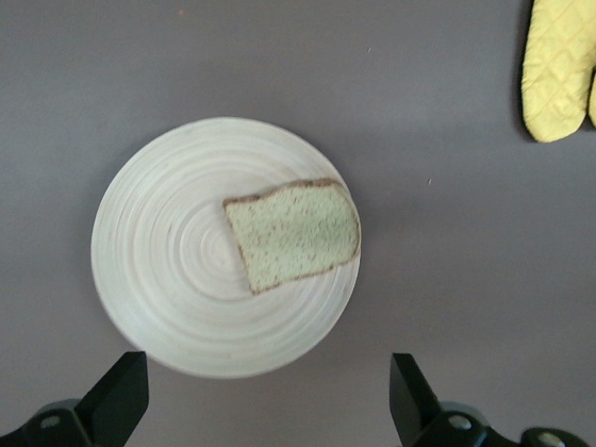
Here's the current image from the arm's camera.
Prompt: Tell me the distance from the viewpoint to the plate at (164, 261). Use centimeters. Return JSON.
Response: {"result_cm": 47.3}

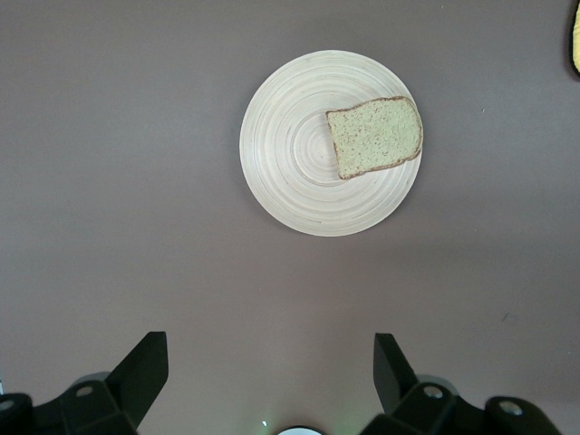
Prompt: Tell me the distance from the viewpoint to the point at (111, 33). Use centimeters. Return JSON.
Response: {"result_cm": 61.3}

